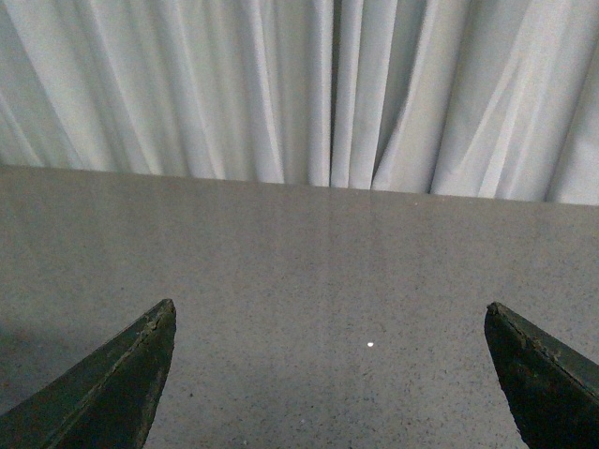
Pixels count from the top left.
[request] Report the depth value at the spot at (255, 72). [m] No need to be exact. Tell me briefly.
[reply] Looks like 0.59 m.
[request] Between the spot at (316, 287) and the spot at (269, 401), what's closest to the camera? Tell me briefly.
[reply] Should be the spot at (269, 401).
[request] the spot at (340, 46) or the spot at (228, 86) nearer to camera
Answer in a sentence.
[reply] The spot at (340, 46) is closer.
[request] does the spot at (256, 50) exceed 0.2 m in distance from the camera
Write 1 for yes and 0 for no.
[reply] 1
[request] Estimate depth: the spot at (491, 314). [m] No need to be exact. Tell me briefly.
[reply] About 0.10 m from the camera.
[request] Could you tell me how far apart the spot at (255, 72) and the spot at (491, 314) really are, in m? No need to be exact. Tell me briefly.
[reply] 0.57 m or so.
